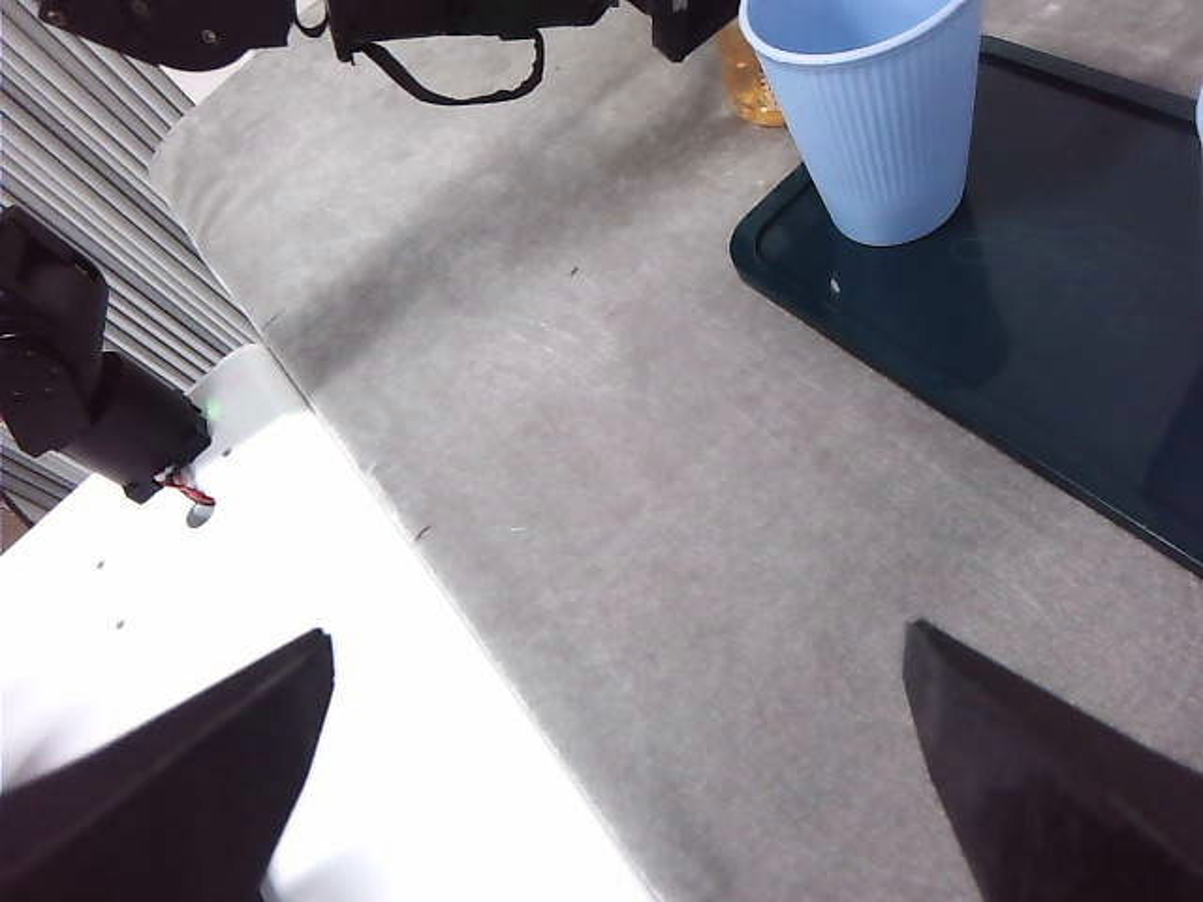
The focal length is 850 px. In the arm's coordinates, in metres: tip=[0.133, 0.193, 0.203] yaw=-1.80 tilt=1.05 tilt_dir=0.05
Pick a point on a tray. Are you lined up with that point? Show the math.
Tray: at (1042, 320)
Spot straight below the gripper: (872, 861)
Error right in the image ≈ 0.094 m
Error up in the image ≈ 0.175 m
Image right, in the arm's axes = (cos(yaw), sin(yaw)) = (cos(-1.80), sin(-1.80)) = (-0.227, -0.974)
Image up, in the arm's axes = (-sin(yaw), cos(yaw)) = (0.974, -0.227)
Move = error right × image right + error up × image up = 0.094 × (-0.227, -0.974) + 0.175 × (0.974, -0.227) = (0.149, -0.131) m
Target = tip + move = (0.133, 0.193) + (0.149, -0.131) = (0.282, 0.062) m
Distance to move = √(0.149² + (-0.131)²) = 0.198 m
Lined up (within 0.02 m)? 0.198 ≥ 0.02, so no
